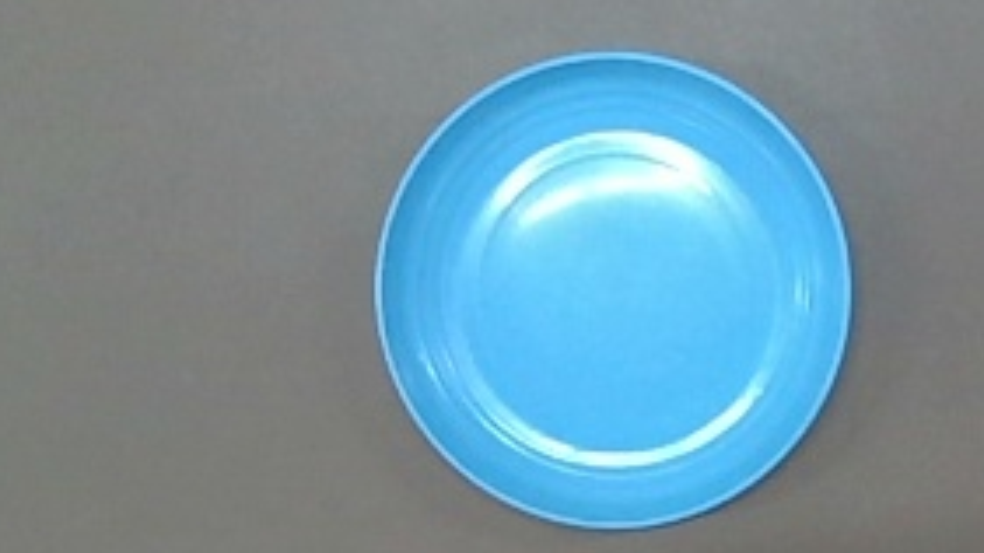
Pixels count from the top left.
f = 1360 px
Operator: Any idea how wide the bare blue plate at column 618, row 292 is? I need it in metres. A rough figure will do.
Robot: 0.20 m
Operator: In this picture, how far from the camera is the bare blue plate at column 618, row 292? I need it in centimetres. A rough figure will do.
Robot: 58 cm
